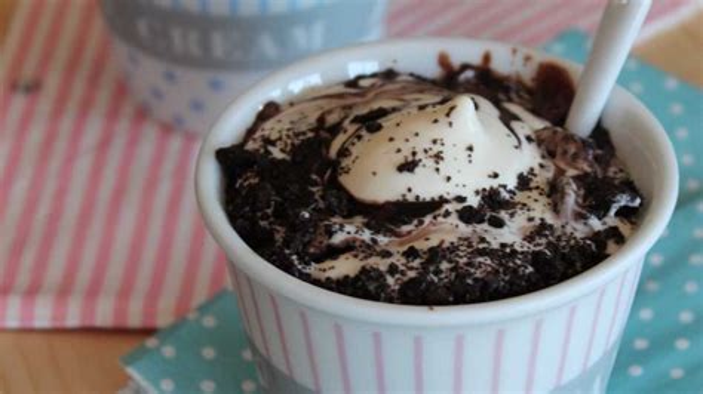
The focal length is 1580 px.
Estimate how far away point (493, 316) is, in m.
0.297
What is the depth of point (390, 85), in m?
0.359
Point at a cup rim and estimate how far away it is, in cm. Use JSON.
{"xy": [427, 313], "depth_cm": 29.6}
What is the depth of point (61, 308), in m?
0.398
